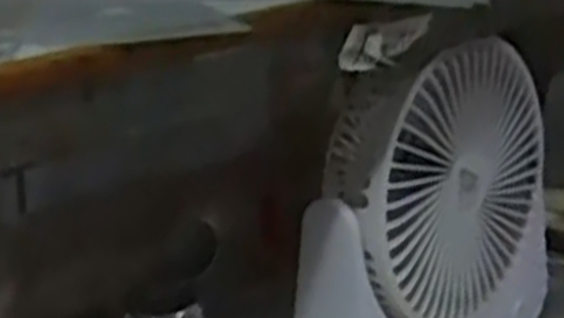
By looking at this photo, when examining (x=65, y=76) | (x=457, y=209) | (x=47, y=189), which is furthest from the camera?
(x=47, y=189)

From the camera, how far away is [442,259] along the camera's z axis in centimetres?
58.1

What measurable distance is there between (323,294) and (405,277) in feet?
0.145

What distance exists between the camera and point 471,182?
1.958ft

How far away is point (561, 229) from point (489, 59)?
0.336 metres

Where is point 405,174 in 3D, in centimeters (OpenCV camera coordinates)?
(6.4, 0.8, 54.4)

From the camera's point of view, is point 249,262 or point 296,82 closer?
point 296,82

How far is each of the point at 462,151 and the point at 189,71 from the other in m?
0.242

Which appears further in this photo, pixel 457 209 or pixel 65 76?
pixel 457 209

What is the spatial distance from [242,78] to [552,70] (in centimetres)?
61.3

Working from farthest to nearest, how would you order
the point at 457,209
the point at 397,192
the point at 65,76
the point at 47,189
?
the point at 47,189, the point at 457,209, the point at 397,192, the point at 65,76

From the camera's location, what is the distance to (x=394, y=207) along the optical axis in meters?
0.534

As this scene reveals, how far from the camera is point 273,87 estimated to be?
0.437m

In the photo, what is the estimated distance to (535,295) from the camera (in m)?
0.685

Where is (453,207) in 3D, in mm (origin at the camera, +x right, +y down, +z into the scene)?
(96, 27, 587)

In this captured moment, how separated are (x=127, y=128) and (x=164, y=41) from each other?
33 millimetres

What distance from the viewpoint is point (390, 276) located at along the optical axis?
0.544 meters

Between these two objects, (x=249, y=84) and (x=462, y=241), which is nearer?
(x=249, y=84)

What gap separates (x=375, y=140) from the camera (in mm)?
545

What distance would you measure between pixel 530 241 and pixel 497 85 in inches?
4.66

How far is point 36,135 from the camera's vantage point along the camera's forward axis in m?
0.348

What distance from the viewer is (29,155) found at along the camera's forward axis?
348 millimetres

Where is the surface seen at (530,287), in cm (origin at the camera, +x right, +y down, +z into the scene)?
(16.1, 8.3, 67.5)
